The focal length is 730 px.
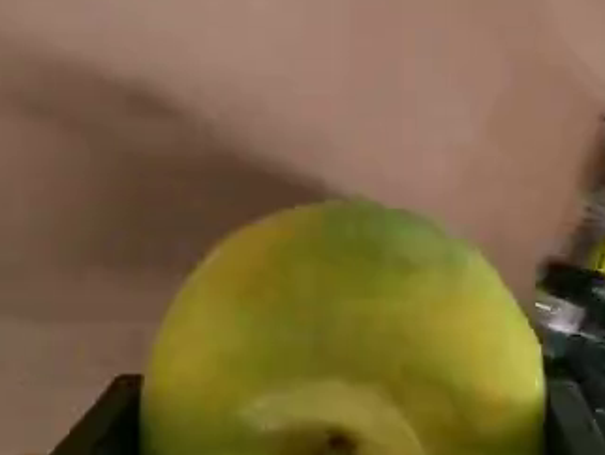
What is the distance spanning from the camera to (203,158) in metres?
0.54

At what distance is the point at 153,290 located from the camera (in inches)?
22.09

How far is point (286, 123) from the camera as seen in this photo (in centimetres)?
56.4

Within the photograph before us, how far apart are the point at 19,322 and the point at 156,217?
0.11m

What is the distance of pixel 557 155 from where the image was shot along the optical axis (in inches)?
30.72

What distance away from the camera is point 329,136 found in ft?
1.94

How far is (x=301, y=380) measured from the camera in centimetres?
12.4

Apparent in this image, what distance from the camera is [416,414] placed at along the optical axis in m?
0.12

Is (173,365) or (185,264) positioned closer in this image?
(173,365)

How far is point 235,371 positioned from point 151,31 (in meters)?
0.39

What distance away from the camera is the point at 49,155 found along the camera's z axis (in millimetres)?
475

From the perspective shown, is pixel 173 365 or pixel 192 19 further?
pixel 192 19

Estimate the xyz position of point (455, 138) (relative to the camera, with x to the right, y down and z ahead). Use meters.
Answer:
(0.145, -0.085, 0.676)

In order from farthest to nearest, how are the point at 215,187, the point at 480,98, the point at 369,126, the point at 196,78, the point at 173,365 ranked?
the point at 480,98, the point at 369,126, the point at 215,187, the point at 196,78, the point at 173,365

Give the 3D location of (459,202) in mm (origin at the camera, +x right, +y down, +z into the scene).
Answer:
(157, -26, 717)

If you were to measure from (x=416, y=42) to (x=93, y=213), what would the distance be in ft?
0.96

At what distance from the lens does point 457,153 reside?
0.69 meters

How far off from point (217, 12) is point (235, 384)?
1.341ft

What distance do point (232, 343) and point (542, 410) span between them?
57 mm

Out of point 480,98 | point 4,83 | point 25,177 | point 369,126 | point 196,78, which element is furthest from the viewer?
point 480,98

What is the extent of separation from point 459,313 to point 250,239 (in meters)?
0.04

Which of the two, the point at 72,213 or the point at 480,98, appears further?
the point at 480,98

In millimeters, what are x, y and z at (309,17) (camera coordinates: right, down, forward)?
(5, -156, 535)
